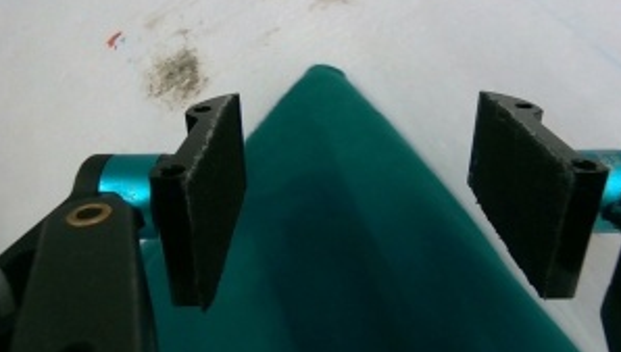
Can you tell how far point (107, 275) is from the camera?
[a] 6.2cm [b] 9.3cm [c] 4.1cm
a
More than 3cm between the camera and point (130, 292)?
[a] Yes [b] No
a
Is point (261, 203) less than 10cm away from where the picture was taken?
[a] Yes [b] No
b
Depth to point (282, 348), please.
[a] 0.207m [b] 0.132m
b
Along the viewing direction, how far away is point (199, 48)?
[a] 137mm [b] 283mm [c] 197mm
c
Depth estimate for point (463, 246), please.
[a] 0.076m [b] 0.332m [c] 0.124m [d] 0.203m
c
